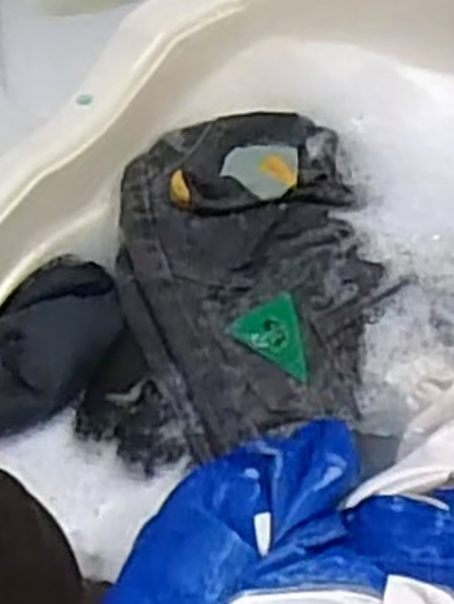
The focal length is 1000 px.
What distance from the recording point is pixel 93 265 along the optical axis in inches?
26.97

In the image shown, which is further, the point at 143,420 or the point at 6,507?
the point at 143,420

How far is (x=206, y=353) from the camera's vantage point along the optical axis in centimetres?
65.2

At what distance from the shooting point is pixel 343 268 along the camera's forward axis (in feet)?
2.25

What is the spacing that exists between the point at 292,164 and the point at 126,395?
204 mm

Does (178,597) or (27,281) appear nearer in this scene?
(178,597)

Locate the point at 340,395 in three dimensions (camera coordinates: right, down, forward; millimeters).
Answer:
(72, 60, 650)

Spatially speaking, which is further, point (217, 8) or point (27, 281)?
point (217, 8)

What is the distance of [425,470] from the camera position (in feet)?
1.95

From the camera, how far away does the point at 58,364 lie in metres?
0.64

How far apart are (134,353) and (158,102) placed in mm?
206

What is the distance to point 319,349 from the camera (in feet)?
2.16

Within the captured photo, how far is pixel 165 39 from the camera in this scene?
28.87 inches

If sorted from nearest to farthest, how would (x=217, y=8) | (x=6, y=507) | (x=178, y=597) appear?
(x=178, y=597)
(x=6, y=507)
(x=217, y=8)

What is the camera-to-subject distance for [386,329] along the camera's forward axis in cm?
67.4

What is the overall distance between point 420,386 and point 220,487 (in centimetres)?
15.2

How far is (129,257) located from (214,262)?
58 millimetres

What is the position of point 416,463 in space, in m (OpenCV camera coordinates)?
(0.112, 0.095, 0.604)

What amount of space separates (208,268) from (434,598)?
266 mm

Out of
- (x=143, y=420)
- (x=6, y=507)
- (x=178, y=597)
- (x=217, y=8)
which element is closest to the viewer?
(x=178, y=597)

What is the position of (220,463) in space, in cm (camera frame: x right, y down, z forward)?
(-0.4, 9.5, 60.0)

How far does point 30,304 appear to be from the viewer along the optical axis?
2.153 ft

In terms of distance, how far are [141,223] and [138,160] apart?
0.07 m
